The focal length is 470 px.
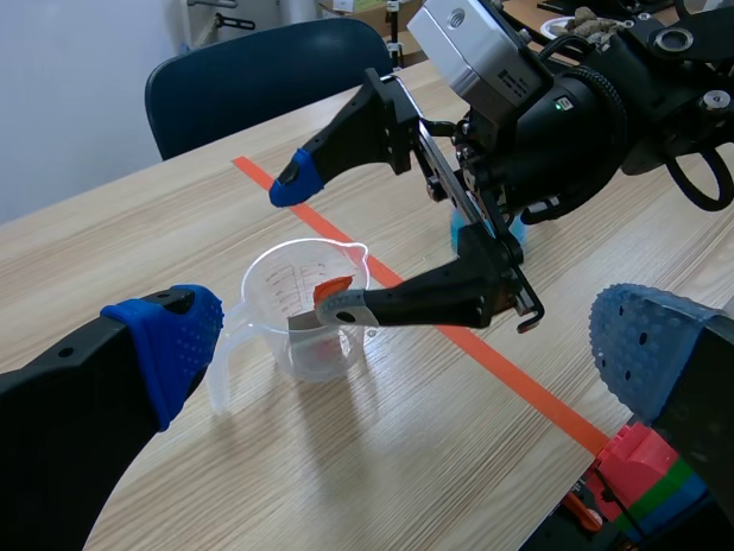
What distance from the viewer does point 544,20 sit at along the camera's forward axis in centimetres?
96.7

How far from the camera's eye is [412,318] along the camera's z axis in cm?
22.3

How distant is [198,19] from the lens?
6.926 ft

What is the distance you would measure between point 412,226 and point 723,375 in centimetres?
44.5

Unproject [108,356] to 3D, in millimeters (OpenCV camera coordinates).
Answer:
(-44, 14, 79)

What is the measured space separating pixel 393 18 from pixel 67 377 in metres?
2.023

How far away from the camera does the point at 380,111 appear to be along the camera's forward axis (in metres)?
0.263

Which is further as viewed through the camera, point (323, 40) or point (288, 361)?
point (323, 40)

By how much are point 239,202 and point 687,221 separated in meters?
0.504

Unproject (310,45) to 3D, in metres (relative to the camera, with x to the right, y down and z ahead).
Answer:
(-0.094, -0.382, 0.782)

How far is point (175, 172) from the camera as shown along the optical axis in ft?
1.991

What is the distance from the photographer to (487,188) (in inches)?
8.68

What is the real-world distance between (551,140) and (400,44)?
1900mm

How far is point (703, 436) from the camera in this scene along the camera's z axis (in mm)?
79

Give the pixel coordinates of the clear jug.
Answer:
(271, 314)

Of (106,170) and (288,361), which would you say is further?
(106,170)

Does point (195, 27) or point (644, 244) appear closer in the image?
point (644, 244)

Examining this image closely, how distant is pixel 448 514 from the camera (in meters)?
0.301
